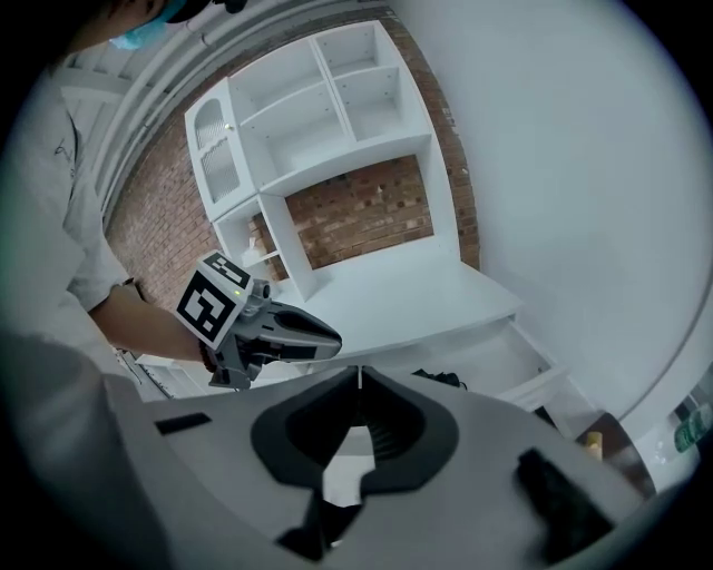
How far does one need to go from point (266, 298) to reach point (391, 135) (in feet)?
2.136

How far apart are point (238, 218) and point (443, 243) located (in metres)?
1.038

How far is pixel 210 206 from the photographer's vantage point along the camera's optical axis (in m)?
0.574

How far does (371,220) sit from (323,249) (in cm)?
32.5

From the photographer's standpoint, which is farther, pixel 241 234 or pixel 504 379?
pixel 241 234

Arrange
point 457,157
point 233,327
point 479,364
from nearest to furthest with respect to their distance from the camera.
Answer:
1. point 233,327
2. point 479,364
3. point 457,157

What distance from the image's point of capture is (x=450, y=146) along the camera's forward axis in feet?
2.325

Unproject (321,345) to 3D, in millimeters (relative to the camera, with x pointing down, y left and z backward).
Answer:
(70, 43, -182)

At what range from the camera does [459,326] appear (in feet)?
1.104

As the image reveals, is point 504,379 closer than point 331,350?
No

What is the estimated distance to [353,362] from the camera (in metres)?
0.467

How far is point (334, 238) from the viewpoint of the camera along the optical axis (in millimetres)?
946

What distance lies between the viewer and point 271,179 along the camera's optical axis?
0.665 m

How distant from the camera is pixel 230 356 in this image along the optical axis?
14.3 cm

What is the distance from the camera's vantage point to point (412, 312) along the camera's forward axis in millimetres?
448

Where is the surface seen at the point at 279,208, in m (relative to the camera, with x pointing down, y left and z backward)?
(-0.354, 0.376, -0.707)

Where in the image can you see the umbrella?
(442, 380)

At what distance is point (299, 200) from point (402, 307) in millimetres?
806
